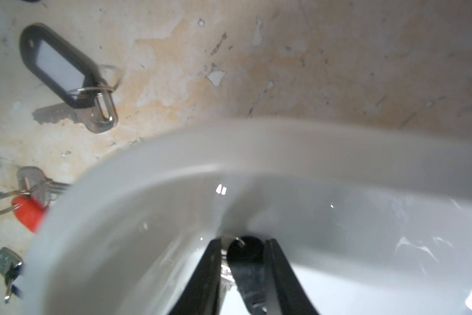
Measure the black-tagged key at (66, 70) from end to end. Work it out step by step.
Real size ≈ 4.6 cm
Endpoints: (23, 31), (94, 96)
Size in pixels = √((94 - 23)² + (96 - 31)²) = 96 px
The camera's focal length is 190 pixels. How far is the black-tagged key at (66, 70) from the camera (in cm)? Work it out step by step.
Depth = focal length × real size / size in pixels = 190 × 4.6 / 96 = 9.1 cm
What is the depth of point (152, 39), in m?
0.085
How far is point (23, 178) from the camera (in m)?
0.118
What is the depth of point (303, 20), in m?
0.073
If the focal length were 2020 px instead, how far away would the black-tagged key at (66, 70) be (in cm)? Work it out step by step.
Depth = focal length × real size / size in pixels = 2020 × 4.6 / 96 = 96.8 cm
